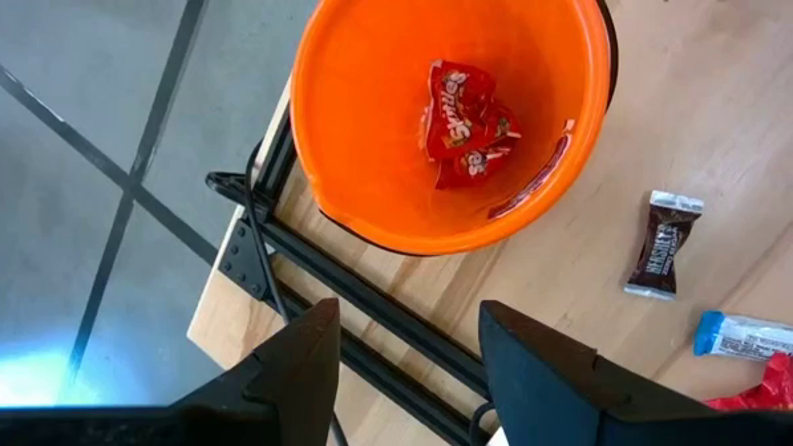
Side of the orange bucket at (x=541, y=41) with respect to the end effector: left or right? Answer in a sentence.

Pretty sure it's right.

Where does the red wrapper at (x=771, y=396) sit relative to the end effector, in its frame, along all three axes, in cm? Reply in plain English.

About 24.7 cm to the right, 13.1 cm down and 12.9 cm forward.

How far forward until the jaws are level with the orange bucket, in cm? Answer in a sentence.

I'd say 16.9 cm.

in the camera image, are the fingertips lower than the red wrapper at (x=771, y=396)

No.

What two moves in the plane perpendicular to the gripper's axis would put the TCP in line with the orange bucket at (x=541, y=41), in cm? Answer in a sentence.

Aligning the claw with the orange bucket at (x=541, y=41) in the end effector's frame takes 8.5 cm to the right and 8.0 cm up.

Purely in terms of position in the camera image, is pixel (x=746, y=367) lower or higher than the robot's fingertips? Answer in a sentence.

In the camera image, pixel (x=746, y=367) appears lower than the robot's fingertips.

